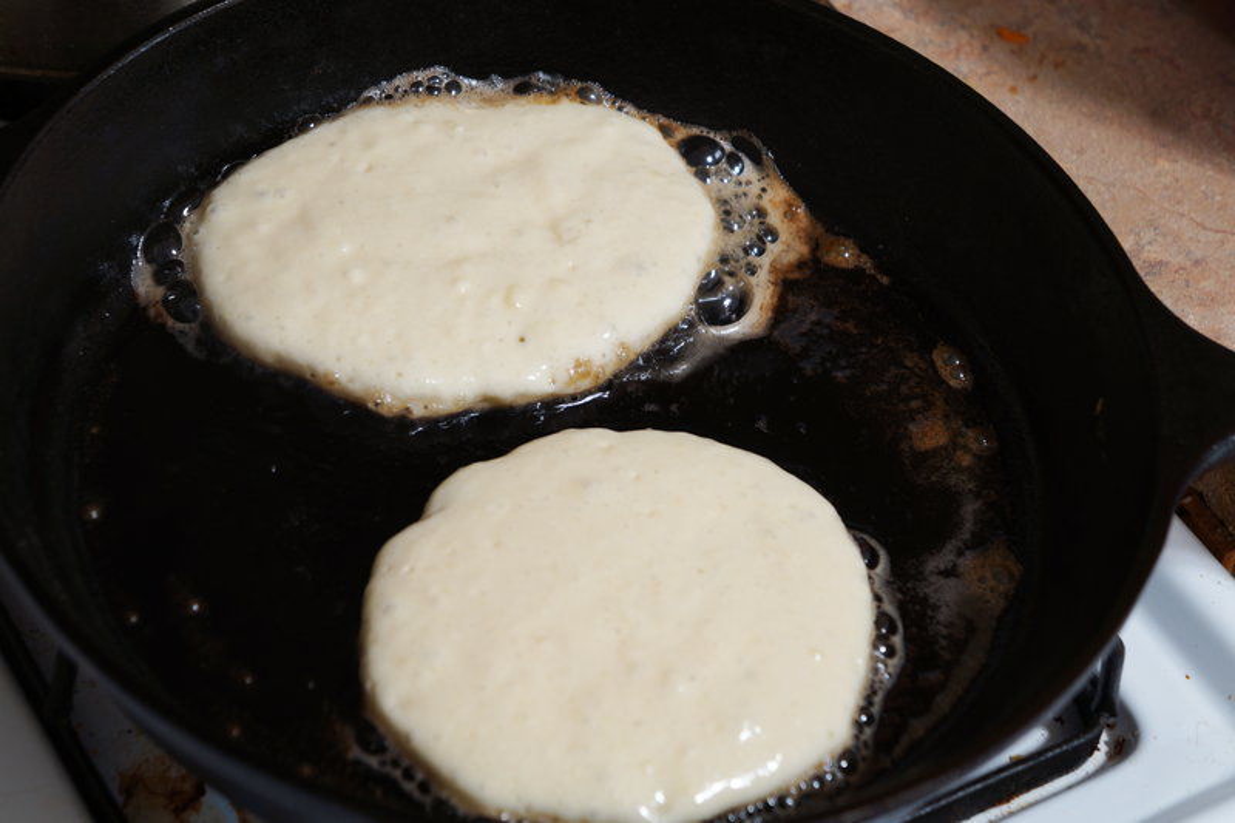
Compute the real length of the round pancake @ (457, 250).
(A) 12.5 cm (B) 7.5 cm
A
